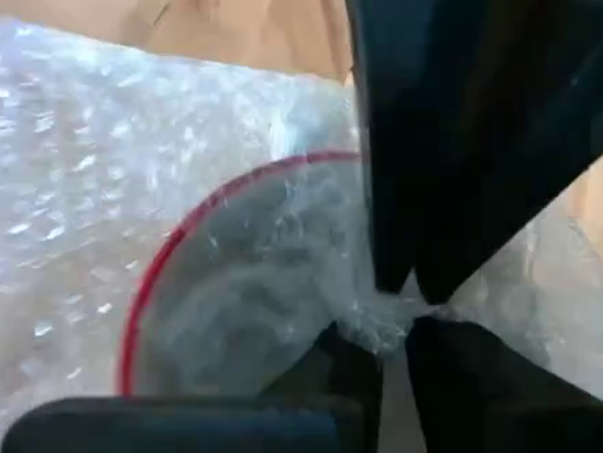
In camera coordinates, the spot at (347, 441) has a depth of 0.03 m.
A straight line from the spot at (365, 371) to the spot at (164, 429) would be 0.04 m long.
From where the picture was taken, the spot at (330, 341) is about 0.07 m away.
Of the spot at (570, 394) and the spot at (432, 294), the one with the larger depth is the spot at (432, 294).
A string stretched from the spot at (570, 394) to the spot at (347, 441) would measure 0.04 m.
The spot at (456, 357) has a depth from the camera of 0.07 m.
